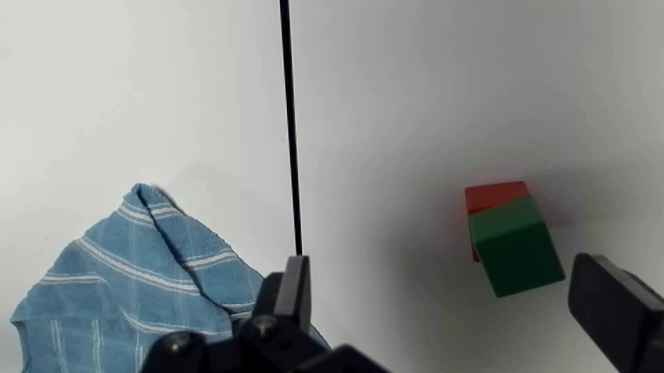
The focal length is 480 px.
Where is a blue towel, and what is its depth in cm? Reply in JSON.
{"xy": [113, 269], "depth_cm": 46.7}
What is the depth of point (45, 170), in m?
0.498
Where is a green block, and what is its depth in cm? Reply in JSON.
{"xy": [519, 256], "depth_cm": 32.9}
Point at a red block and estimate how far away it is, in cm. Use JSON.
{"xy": [496, 194], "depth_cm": 39.5}
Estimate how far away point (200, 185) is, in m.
0.470
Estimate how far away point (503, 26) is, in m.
0.364
